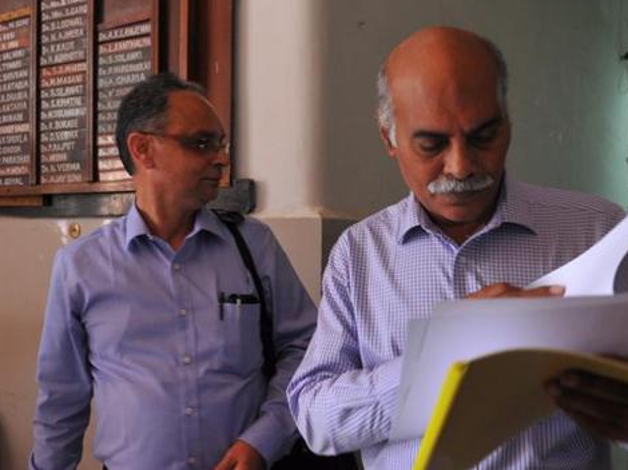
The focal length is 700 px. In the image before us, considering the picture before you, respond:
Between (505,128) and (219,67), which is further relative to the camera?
(219,67)

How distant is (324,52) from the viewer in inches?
89.0

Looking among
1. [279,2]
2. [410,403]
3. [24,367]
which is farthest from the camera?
[24,367]

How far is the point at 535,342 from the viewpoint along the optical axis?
69cm

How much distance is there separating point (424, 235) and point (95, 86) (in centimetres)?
181

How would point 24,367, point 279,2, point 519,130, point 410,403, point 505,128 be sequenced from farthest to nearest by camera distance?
point 519,130
point 24,367
point 279,2
point 505,128
point 410,403

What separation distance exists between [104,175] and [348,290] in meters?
1.63

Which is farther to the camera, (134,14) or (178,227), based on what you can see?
(134,14)

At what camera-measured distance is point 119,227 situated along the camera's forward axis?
188 centimetres

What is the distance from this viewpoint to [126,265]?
180 centimetres

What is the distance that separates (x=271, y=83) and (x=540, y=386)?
1742mm

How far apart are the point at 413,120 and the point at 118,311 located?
1008 millimetres

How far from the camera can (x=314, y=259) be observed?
2.23 metres

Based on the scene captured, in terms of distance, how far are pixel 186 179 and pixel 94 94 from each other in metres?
0.97

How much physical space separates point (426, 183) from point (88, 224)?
182 centimetres

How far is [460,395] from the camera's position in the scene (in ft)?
2.03

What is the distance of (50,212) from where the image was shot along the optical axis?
8.95 ft

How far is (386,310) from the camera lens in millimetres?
1155

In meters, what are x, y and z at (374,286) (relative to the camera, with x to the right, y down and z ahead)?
(0.10, 0.09, 1.19)

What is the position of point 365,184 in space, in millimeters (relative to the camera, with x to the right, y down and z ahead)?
(177, -173, 2475)

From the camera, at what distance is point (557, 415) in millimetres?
1049

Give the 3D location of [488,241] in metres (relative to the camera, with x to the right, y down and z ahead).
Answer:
(0.28, 0.01, 1.15)

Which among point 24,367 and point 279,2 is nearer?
point 279,2
